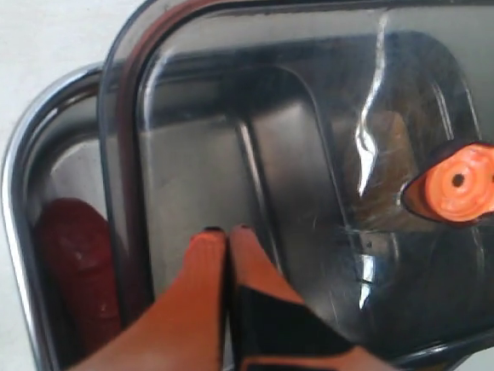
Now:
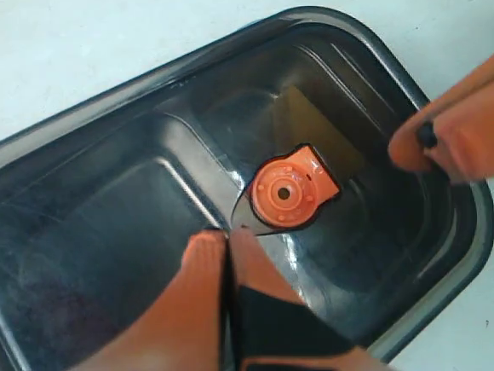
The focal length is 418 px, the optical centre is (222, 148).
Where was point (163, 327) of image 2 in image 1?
on the gripper
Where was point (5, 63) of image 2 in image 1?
out of view
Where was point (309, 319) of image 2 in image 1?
on the gripper
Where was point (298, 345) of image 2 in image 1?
on the gripper
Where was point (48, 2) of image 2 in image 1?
out of view
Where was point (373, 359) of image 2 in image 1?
on the gripper
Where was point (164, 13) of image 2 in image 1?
out of view
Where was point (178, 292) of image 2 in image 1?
on the gripper
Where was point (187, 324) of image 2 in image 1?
on the gripper
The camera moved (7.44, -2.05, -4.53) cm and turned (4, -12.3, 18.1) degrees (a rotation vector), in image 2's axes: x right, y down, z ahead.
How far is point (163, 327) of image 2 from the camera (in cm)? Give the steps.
Same point in image 1: it moves with the camera, so can't triangulate
Depth ~ 7.0 cm
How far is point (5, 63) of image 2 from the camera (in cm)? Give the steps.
Same point in image 1: out of view, so can't triangulate
Depth ~ 25.1 cm
